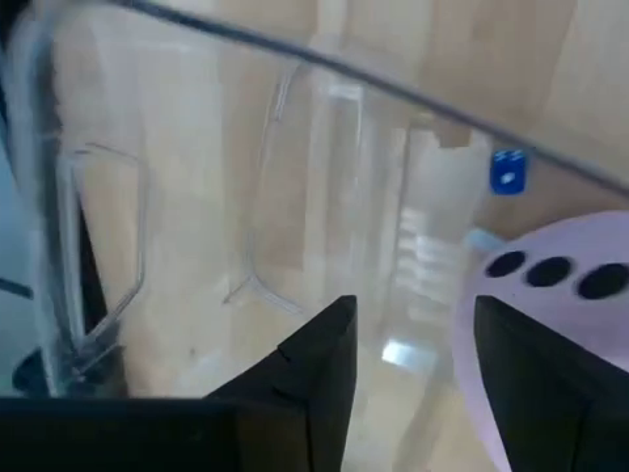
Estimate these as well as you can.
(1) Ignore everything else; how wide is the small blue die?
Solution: approximately 1.4 centimetres
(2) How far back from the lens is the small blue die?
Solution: approximately 16.7 centimetres
